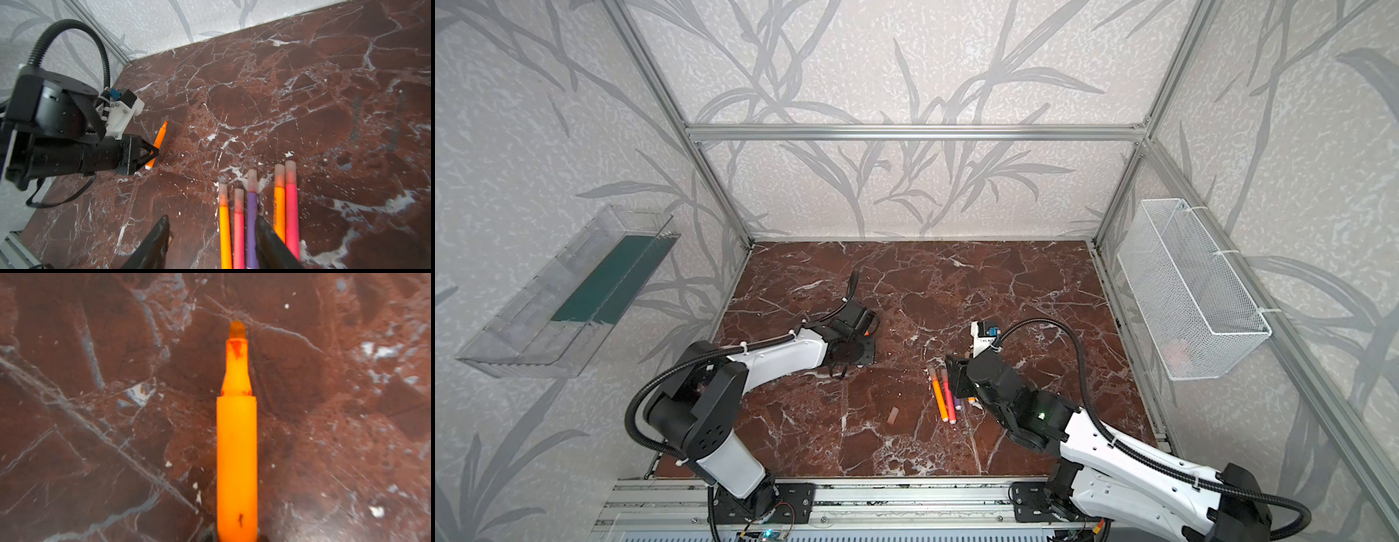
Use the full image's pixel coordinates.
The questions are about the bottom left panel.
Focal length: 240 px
The spot at pixel <407, 315> lies at a distance from the uncapped orange pen @ <237, 461> of about 10.5 cm.
Comparing how far the spot at pixel <313, 473> and the uncapped orange pen @ <237, 461> are from the camera, the nearer is the uncapped orange pen @ <237, 461>.
The actual distance between the spot at pixel <399, 279> and the spot at pixel <172, 390> is close to 11.8 cm.
